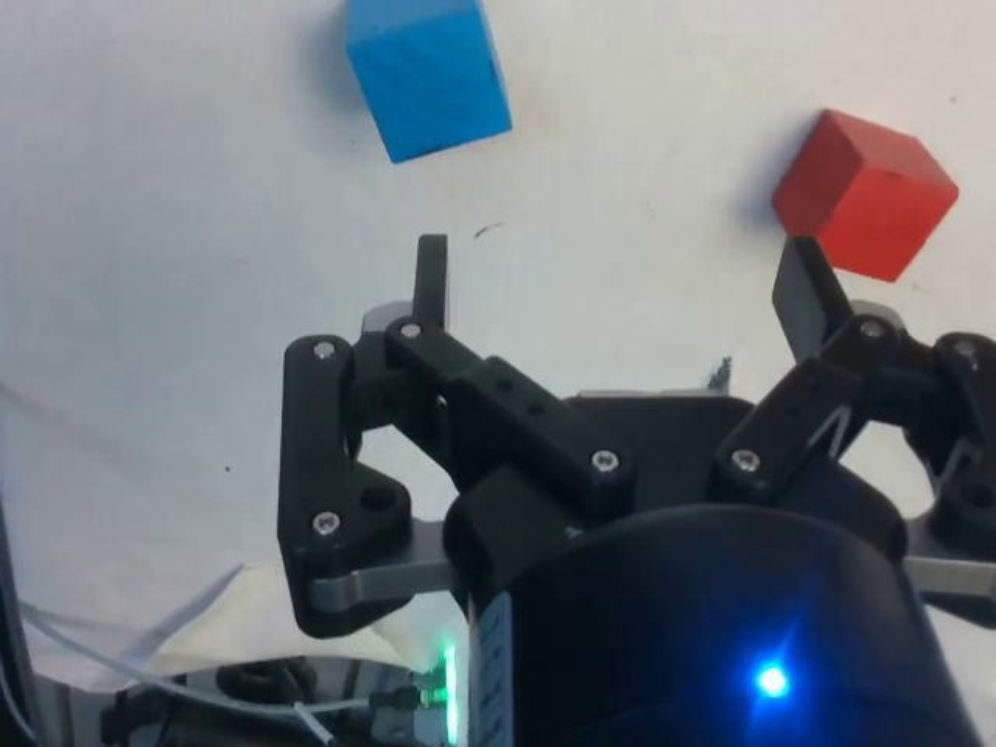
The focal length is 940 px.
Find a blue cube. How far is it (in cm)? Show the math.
Location: (424, 58)
Edge pixels: (362, 85), (492, 48)
Size in pixels = √((492 − 362)² + (85 − 48)²) = 135 px
Real size ≈ 4.9 cm
Depth = focal length × real size ÷ size in pixels = 940 × 4.9 ÷ 135 = 34.1 cm
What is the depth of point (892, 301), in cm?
49.6
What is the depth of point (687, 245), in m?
0.462
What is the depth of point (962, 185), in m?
0.453
